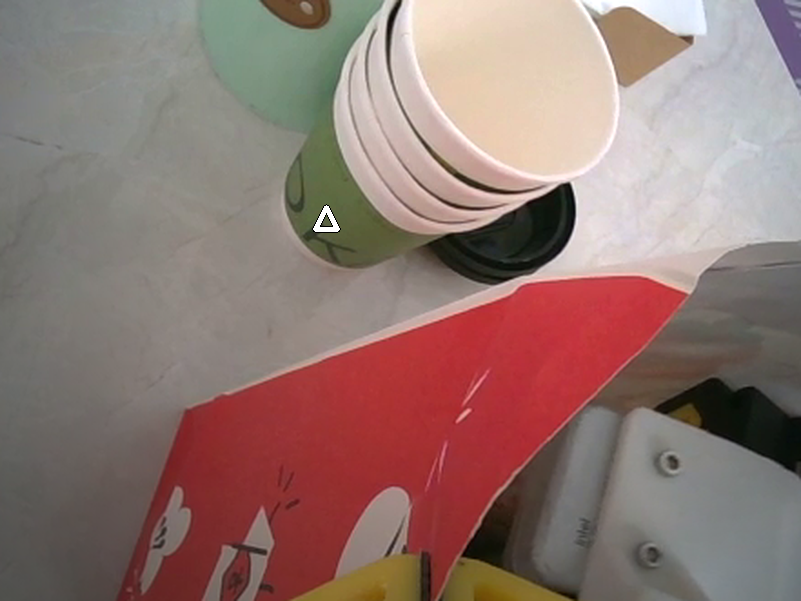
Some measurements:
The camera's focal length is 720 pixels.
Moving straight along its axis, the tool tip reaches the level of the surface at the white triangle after twenty-three centimetres.
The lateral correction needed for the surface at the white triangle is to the left.
